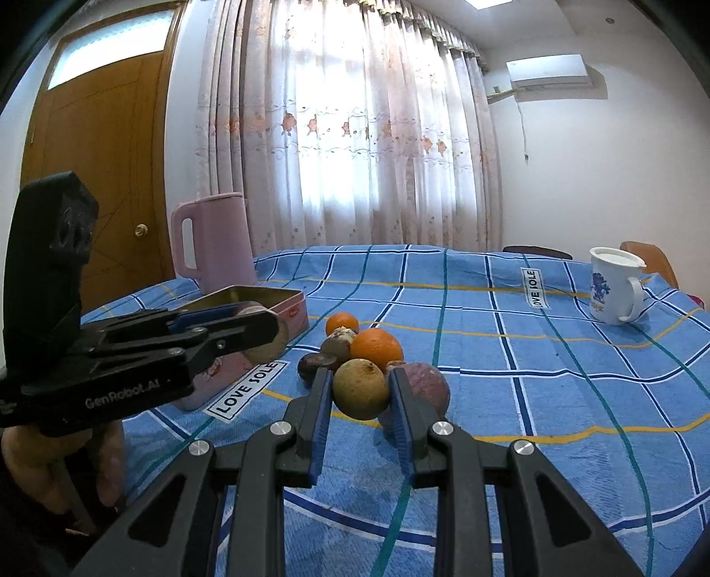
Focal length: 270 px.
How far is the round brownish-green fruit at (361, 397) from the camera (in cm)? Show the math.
Actual size ≈ 2.7 cm
Endpoints: (348, 360), (370, 419)
Size in pixels = √((370 - 348)² + (419 - 360)²) = 63 px
Depth = focal length · actual size / size in pixels = 270 · 2.7 / 63 = 11.6 cm
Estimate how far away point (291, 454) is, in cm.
6.9
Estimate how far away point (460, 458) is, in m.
0.060
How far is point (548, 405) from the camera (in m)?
0.159
